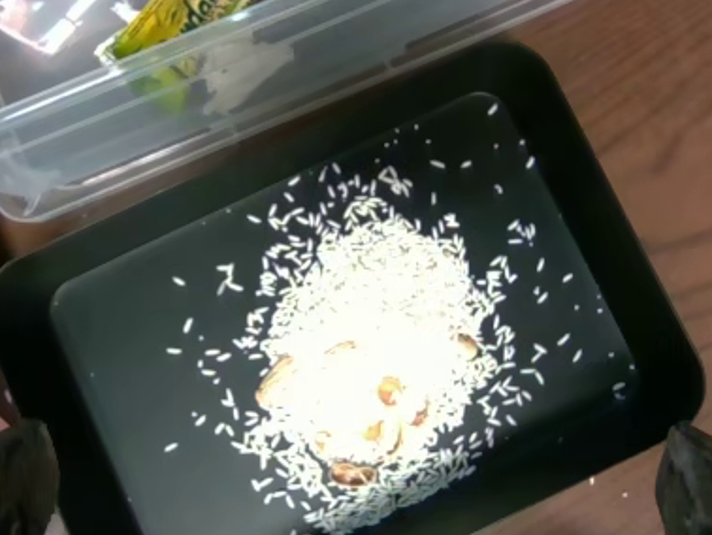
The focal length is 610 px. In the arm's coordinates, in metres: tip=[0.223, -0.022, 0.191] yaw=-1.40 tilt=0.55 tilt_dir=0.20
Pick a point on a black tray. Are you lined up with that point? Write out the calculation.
Black tray: pixel (637, 285)
Going straight down, the gripper lands at: (357, 379)
Error right in the picture ≈ 0.124 m
Error up in the picture ≈ 0.044 m
Picture right, in the arm's axes = (cos(yaw), sin(yaw)) = (cos(-1.40), sin(-1.40)) = (0.170, -0.985)
Picture up, in the arm's axes = (-sin(yaw), cos(yaw)) = (0.985, 0.170)
Move = error right × picture right + error up × picture up = 0.124 × (0.170, -0.985) + 0.044 × (0.985, 0.170) = (0.064, -0.115) m
Goal = tip + move = (0.223, -0.022) + (0.064, -0.115) = (0.287, -0.137) m
Length of the move = √(0.064² + (-0.115)²) = 0.132 m
Lined up (within 0.02 m)? 0.132 ≥ 0.02, so no
